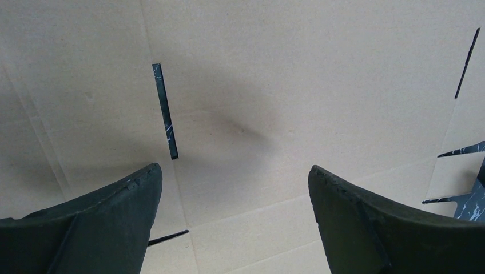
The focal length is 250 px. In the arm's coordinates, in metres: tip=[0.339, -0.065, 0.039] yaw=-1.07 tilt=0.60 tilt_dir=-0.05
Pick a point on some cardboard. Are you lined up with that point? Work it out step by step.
Cardboard: at (310, 83)
Going straight down, the gripper lands at: (222, 153)
Error right in the image ~ 0.064 m
Error up in the image ~ 0.045 m
Image right, in the arm's axes = (cos(yaw), sin(yaw)) = (cos(-1.07), sin(-1.07)) = (0.480, -0.877)
Image up, in the arm's axes = (-sin(yaw), cos(yaw)) = (0.877, 0.480)
Move = error right * image right + error up * image up = 0.064 * (0.480, -0.877) + 0.045 * (0.877, 0.480) = (0.070, -0.035) m
Target = tip + move = (0.339, -0.065) + (0.070, -0.035) = (0.409, -0.100) m
Distance to move = sqrt(0.070**2 + (-0.035)**2) = 0.078 m
Lined up (within 0.02 m)? 0.078 >= 0.02, so no
